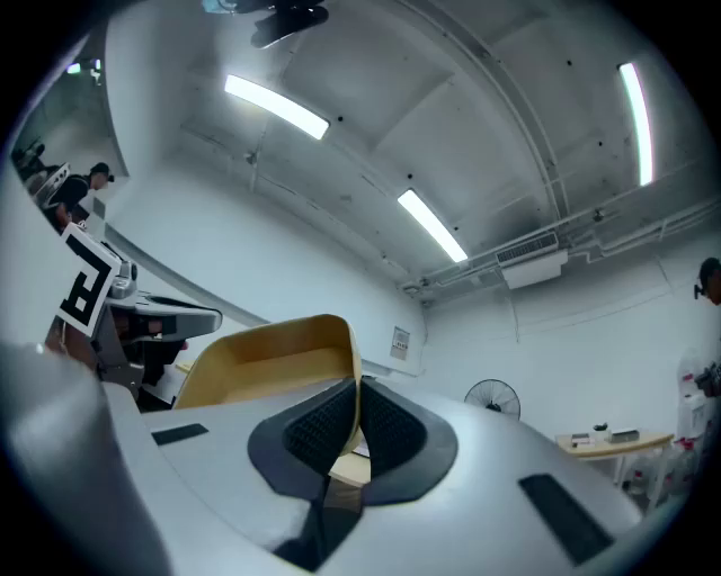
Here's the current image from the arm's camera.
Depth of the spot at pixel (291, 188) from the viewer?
The depth is 201.4 cm.

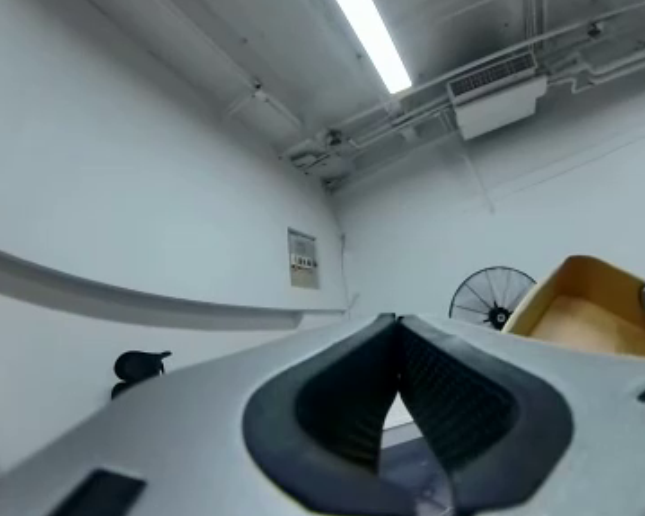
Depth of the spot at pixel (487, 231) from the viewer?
The depth is 243.5 cm.

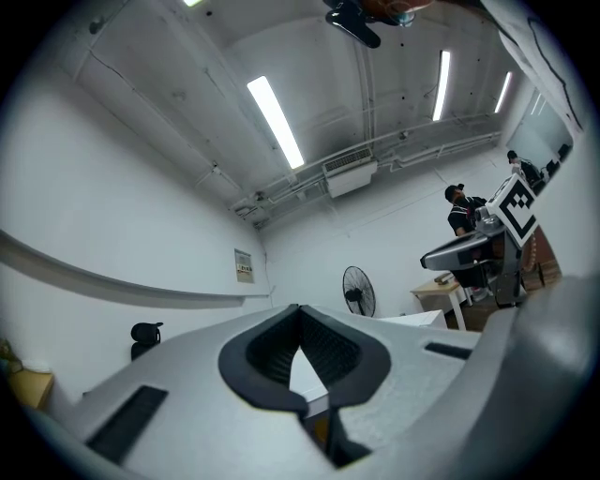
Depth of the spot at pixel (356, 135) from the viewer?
The depth is 221.5 cm.

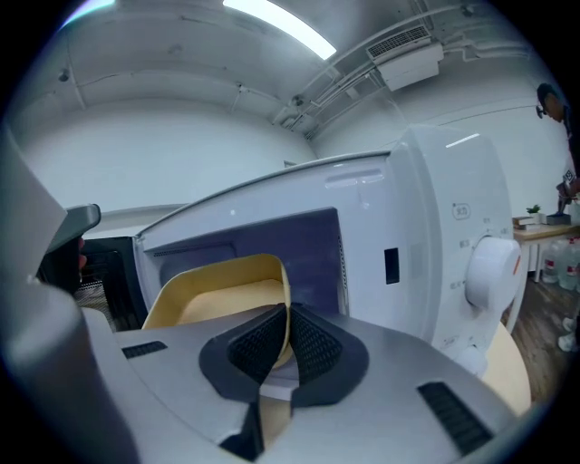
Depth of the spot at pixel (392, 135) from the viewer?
The depth is 156.4 cm.

